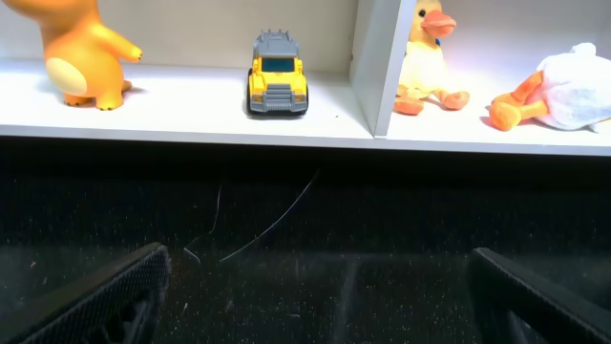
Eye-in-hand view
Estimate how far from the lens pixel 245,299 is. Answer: Roughly 0.249 meters
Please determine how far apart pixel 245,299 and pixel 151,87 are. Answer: Roughly 0.277 meters
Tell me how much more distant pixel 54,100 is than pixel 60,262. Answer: Roughly 0.060 meters
